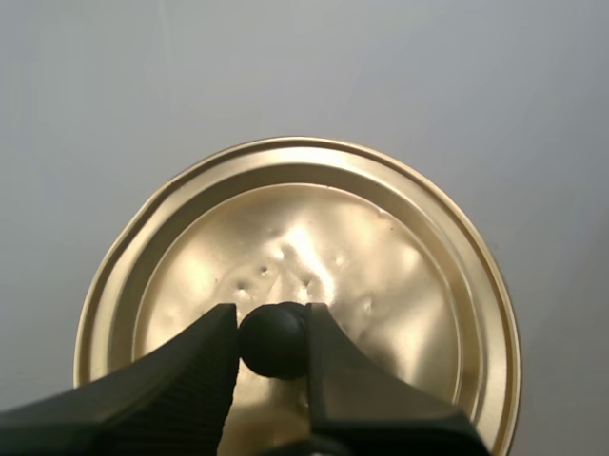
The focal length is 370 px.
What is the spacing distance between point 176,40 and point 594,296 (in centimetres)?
51.5

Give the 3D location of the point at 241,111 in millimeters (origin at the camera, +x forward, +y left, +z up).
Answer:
(314, 57, 94)

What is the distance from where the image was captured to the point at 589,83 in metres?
0.36

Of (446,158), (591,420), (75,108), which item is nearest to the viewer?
(75,108)

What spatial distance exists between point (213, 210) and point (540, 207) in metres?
0.36

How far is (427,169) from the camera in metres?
0.34

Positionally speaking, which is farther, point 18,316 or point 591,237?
point 591,237

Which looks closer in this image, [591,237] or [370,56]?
[370,56]

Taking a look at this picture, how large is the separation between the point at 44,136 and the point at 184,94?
11.4 cm

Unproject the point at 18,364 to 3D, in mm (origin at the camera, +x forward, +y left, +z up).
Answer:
(310, 245, -120)

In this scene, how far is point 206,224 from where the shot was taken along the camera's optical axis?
6.35 inches

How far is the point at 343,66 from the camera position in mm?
312

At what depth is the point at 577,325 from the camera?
16.95 inches

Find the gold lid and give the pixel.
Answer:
(409, 267)

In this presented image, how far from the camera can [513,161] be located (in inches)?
14.27

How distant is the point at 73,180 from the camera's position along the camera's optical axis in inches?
11.84

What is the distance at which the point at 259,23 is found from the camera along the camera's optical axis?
30.1 centimetres

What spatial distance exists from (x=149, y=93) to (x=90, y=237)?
0.427 feet
